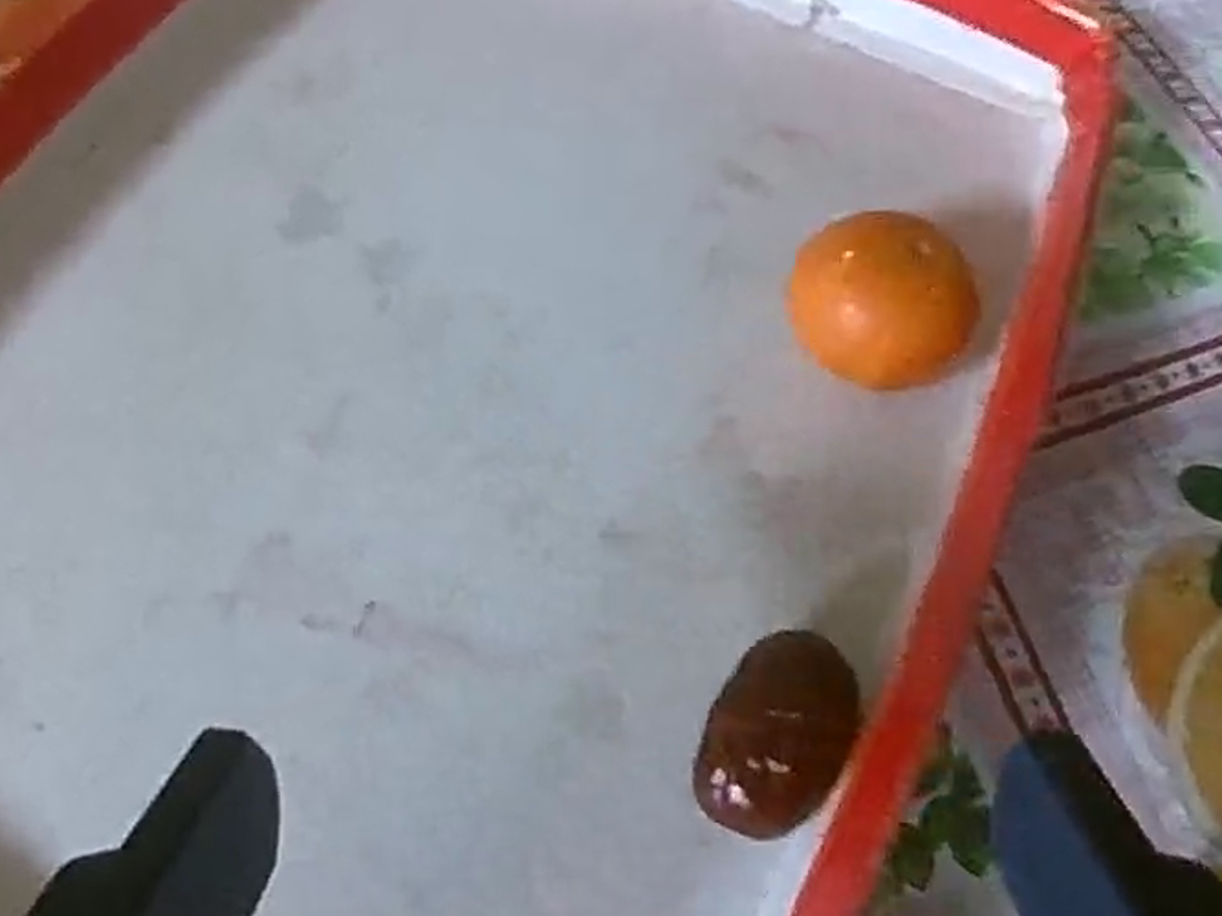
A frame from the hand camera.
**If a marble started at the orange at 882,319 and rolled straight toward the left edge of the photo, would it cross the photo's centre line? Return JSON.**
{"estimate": "yes"}

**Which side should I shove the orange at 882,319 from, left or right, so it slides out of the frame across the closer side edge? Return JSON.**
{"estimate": "left"}

